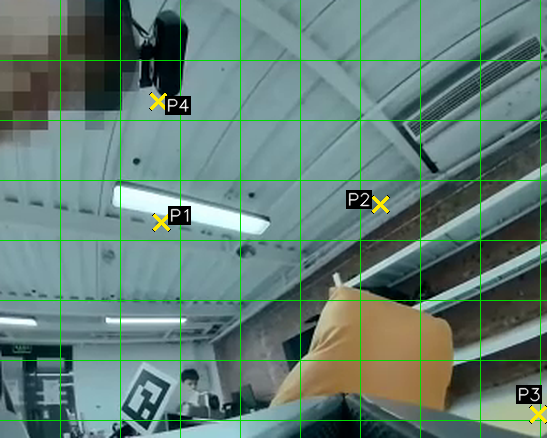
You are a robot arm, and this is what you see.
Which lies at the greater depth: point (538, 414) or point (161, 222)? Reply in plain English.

Between point (538, 414) and point (161, 222), the one lying at greater depth is point (161, 222).

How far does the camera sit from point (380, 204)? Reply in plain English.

The distance from the camera to point (380, 204) comes out to 2.77 metres.

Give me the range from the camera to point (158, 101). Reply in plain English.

Along the camera's viewing axis, point (158, 101) is 1.63 metres out.

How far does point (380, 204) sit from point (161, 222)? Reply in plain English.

As the crow flies, point (161, 222) to point (380, 204) is 2.43 metres.

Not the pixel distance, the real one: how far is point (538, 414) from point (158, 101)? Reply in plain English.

The distance separating point (538, 414) and point (158, 101) is roughly 2.66 metres.

